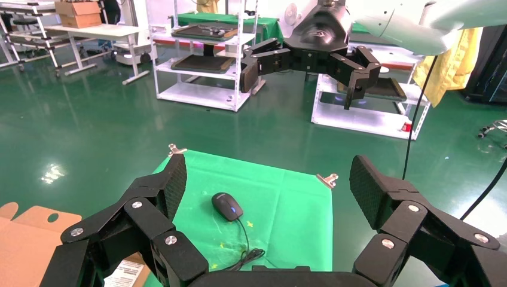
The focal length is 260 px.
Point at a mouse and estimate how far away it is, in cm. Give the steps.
Location: (226, 205)
Opposite edges: (215, 194), (238, 218)
Span in pixels = √((238 − 215)² + (218 − 194)²) = 33 px
True span ≈ 9.1 cm
Distance from the camera = focal length × true span / span in pixels = 260 × 9.1 / 33 = 71.7 cm
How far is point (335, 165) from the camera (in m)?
1.848
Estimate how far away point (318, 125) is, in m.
2.296
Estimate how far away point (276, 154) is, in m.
1.933
